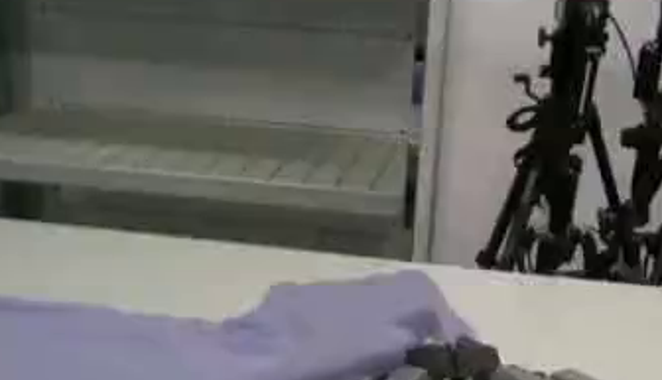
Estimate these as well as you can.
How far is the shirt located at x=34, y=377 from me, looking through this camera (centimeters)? 48.6 centimeters.
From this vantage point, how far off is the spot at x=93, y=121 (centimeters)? 145.2 centimeters.
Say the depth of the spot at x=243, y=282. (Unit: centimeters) 62.9 centimeters.
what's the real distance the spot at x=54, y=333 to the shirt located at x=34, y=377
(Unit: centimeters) 5.9 centimeters.
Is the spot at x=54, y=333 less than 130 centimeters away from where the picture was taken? Yes.
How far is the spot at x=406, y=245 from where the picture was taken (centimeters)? 99.7 centimeters.
